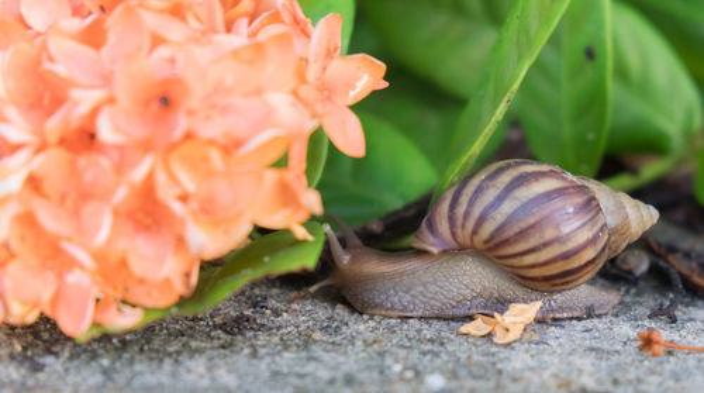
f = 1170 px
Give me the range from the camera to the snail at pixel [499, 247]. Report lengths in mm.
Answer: Approximately 239 millimetres.
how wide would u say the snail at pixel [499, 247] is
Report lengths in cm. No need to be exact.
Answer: Approximately 3 centimetres.
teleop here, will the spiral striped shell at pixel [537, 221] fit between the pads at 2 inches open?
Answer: Yes.
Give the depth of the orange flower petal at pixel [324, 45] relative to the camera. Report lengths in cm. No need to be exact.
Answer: Approximately 21 centimetres.
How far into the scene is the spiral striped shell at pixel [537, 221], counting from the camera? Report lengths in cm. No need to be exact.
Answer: Approximately 23 centimetres.
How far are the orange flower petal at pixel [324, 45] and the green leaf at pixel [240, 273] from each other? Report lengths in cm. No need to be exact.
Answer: Approximately 4 centimetres.
